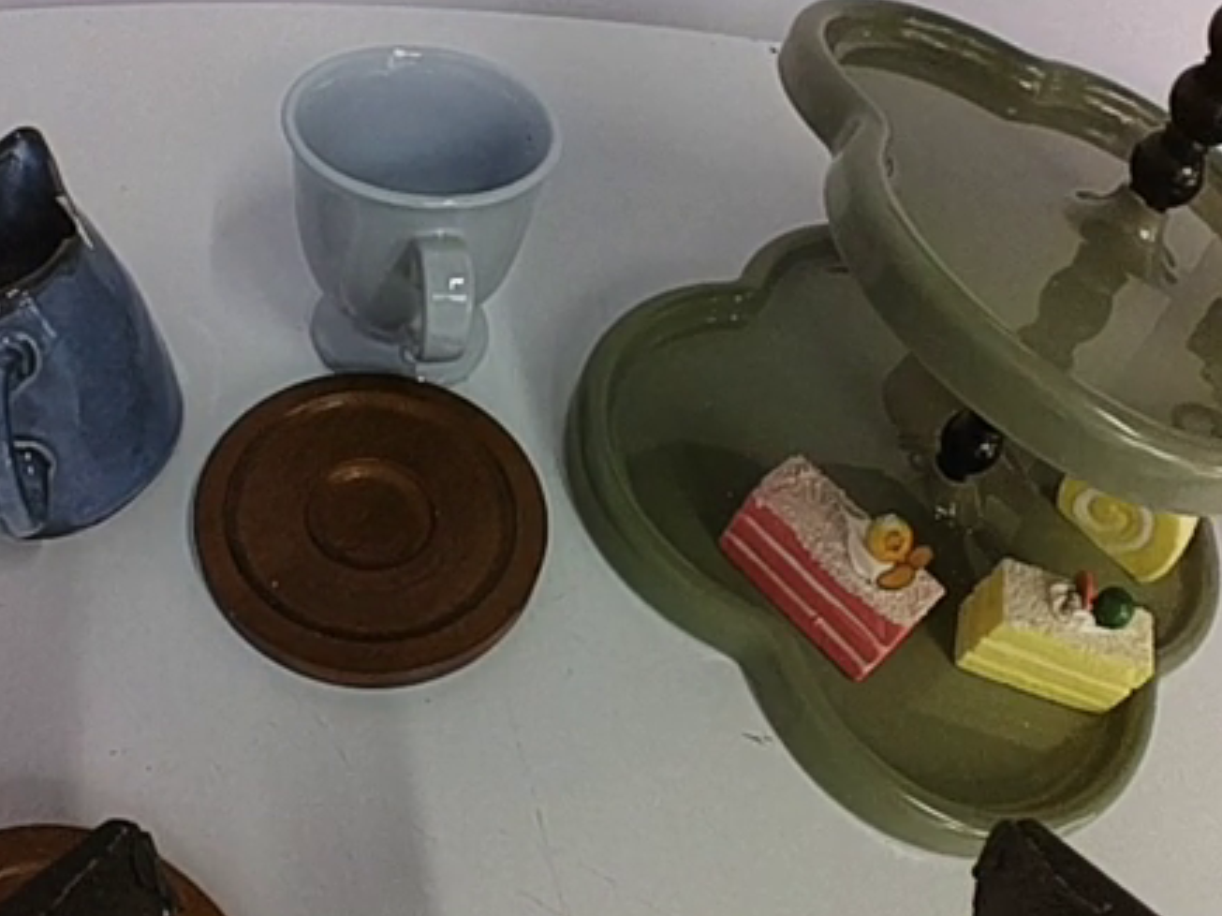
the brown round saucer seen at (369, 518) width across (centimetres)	11
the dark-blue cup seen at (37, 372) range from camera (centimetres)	23
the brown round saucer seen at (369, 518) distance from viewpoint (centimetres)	29
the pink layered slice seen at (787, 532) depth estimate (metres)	0.29
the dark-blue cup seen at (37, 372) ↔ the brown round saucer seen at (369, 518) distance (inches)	4
